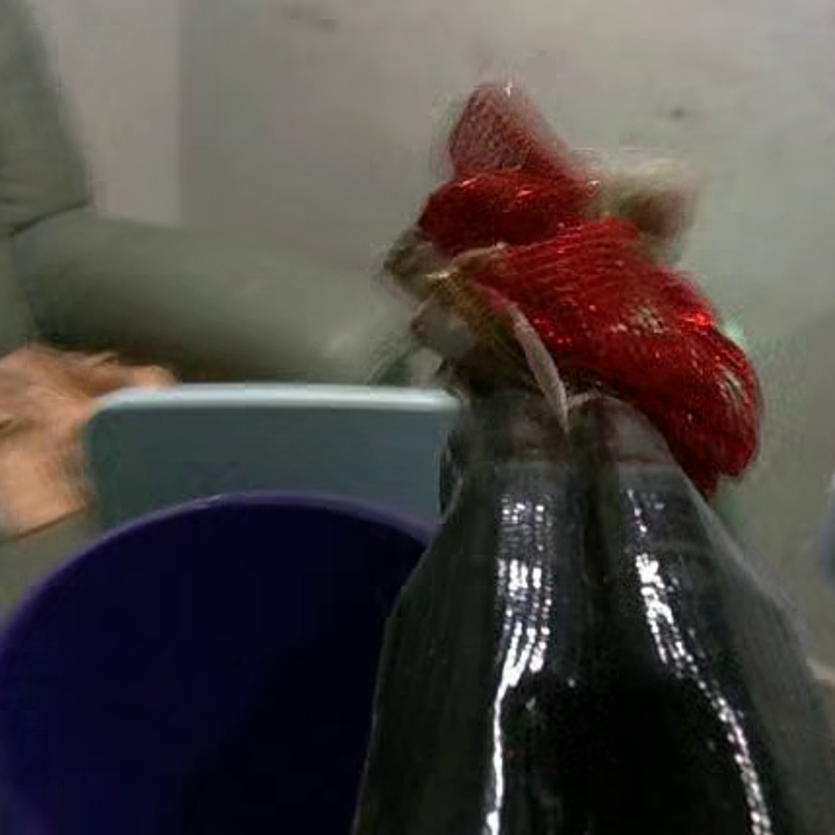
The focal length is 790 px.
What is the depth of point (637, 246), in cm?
11.5
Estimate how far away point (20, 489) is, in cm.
79.1
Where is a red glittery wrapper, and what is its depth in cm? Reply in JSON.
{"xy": [625, 327], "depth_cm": 10.0}
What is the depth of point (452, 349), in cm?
10.5
